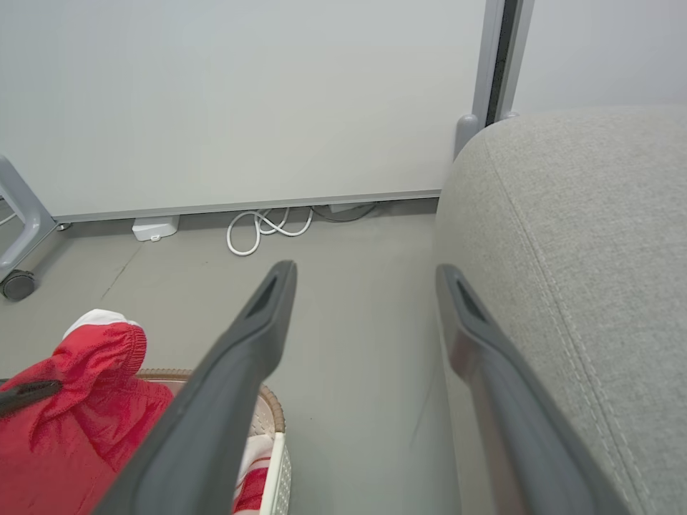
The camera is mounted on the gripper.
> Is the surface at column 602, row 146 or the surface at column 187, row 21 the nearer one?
the surface at column 602, row 146
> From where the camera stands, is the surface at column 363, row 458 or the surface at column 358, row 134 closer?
the surface at column 363, row 458
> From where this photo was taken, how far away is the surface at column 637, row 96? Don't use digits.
fifty-eight centimetres
